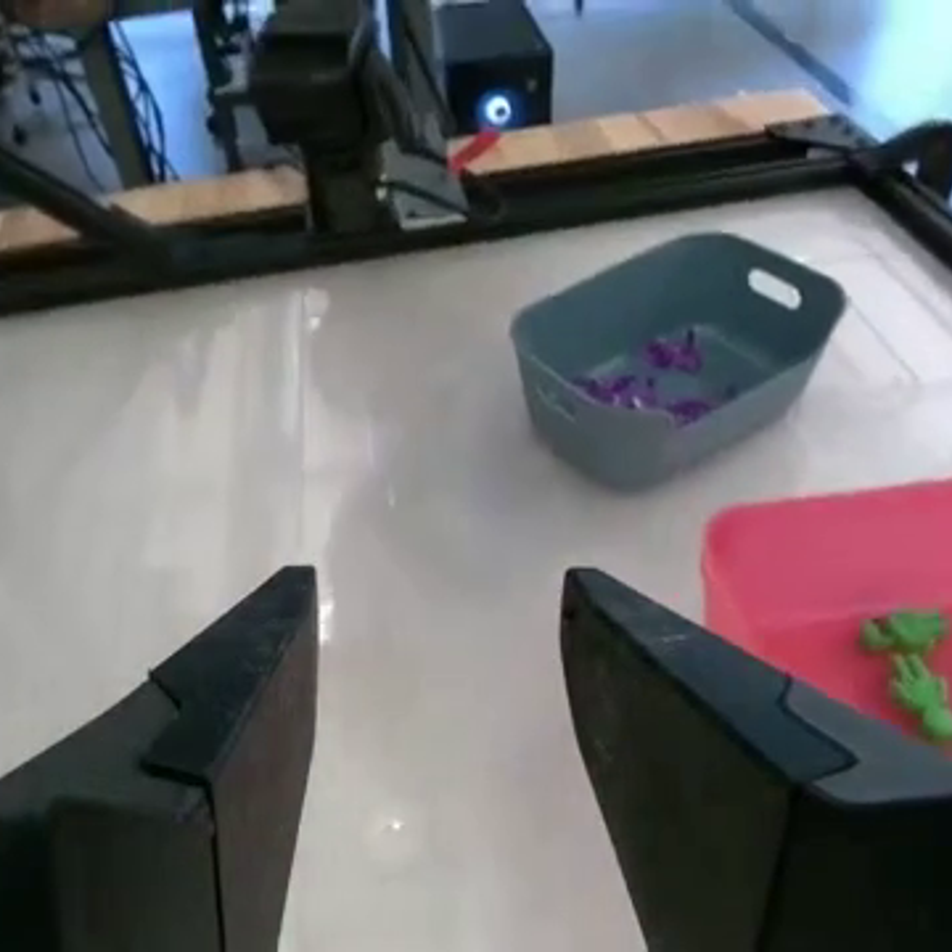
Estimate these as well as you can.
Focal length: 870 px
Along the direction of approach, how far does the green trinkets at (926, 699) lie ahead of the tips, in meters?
Approx. 0.168 m
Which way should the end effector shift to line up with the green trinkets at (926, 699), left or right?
Right
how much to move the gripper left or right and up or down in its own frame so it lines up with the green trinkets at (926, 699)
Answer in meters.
Right by 0.188 m and down by 0.129 m
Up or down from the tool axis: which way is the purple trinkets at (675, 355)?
Down
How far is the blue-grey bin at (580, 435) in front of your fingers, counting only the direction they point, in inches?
Approx. 12.1 in
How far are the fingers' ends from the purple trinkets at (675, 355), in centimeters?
Approx. 40.7 cm
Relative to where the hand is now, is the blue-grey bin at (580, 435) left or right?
Right
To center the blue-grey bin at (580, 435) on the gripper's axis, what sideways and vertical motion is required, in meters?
Right by 0.087 m and down by 0.073 m
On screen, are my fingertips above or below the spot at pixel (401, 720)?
Above
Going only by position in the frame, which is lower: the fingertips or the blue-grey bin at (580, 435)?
The fingertips
